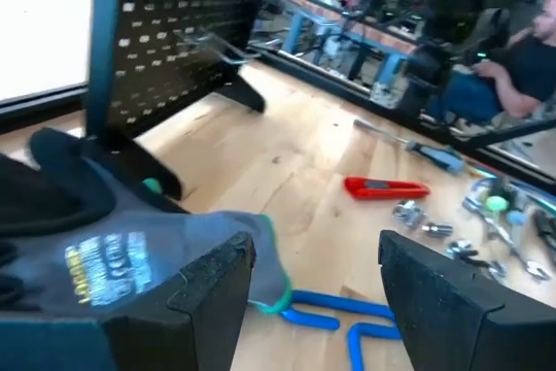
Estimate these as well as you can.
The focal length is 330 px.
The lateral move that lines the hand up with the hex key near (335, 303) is 0.9 inches right.
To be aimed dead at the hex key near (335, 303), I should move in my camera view down.
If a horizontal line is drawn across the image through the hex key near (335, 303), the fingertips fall above it.
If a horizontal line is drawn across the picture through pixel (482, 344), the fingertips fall above it.
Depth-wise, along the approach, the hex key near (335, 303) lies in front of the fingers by 4.4 inches.
